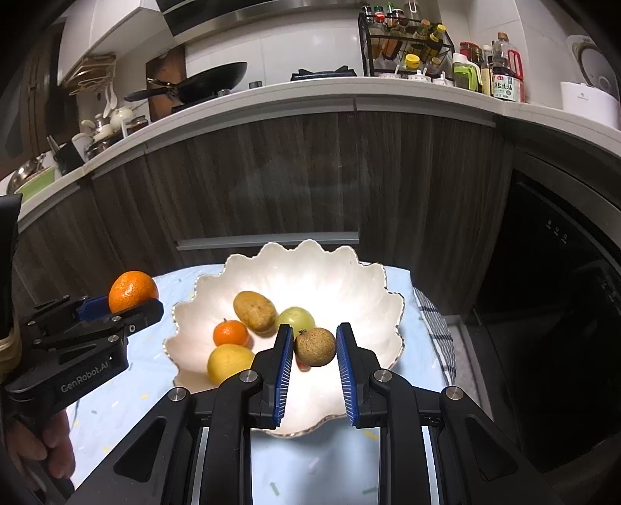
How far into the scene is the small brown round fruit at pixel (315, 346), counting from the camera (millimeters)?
Depth: 113 mm.
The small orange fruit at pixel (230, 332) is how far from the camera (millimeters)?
It's roughly 268 mm from the lens.
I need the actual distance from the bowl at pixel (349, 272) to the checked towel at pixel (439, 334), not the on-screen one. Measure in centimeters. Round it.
I'd say 15 cm.
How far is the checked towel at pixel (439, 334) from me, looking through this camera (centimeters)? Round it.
28 cm or so.
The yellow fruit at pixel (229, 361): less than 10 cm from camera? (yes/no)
No.
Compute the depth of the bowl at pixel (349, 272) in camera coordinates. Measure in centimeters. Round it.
33 cm, roughly.
